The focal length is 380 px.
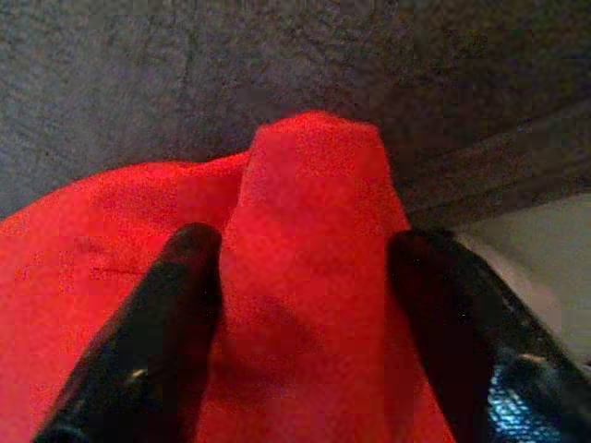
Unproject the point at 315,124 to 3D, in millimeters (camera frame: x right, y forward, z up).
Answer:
(5, 81, 20)

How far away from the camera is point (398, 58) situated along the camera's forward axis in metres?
0.08

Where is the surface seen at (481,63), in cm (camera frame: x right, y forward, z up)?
(4.1, 8.1, 3.3)

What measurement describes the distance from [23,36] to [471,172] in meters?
0.13

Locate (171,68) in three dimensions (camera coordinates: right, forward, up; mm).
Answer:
(-32, 97, 38)

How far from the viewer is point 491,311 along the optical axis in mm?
63

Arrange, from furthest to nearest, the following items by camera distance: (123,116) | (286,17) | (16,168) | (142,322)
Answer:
(16,168), (123,116), (286,17), (142,322)

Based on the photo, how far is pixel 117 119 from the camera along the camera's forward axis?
11.1 centimetres

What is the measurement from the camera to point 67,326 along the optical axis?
0.10 metres

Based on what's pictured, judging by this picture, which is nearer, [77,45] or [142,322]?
[142,322]

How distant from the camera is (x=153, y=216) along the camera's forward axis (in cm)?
10.9

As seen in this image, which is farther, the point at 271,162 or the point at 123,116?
the point at 123,116

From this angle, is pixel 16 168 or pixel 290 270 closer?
pixel 290 270

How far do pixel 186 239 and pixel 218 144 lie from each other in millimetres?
35

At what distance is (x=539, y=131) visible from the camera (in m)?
0.09

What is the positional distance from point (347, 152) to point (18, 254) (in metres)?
0.11

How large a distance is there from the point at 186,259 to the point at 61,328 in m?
0.06

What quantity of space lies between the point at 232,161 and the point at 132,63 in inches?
1.48

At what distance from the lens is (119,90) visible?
106 millimetres

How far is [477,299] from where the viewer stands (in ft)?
0.21

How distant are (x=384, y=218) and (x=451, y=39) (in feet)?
0.14

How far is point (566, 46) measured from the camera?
7.6cm

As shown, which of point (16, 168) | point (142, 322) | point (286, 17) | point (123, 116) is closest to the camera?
point (142, 322)
